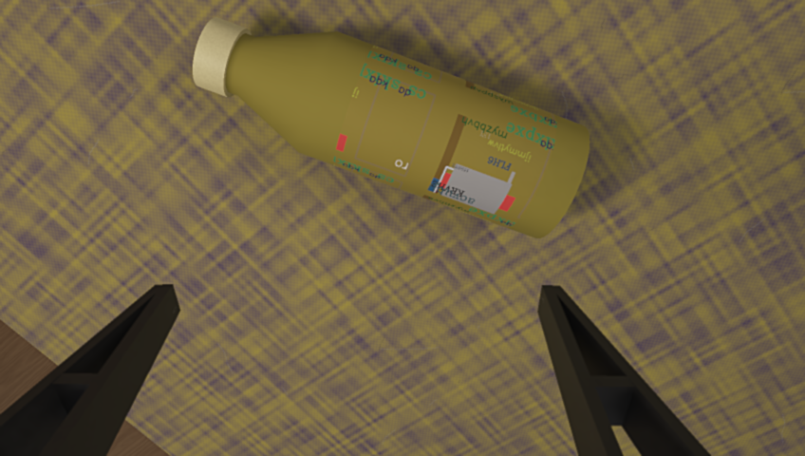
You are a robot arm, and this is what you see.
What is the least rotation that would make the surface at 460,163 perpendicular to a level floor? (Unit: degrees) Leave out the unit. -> 90
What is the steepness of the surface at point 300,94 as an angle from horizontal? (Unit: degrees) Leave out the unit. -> 24
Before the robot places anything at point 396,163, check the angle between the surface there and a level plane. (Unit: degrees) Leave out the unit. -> 22
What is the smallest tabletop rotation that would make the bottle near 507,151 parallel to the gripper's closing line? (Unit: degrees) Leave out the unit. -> 20
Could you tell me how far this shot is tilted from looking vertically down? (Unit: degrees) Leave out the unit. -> 24
